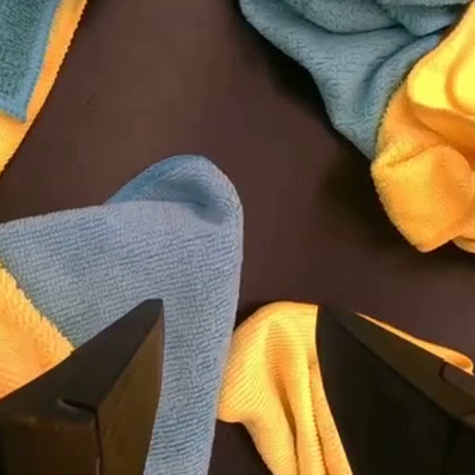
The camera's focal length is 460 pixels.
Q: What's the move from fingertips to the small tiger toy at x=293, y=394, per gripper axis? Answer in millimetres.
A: no small tiger toy visible
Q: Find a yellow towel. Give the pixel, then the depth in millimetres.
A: x=291, y=384, 193 millimeters
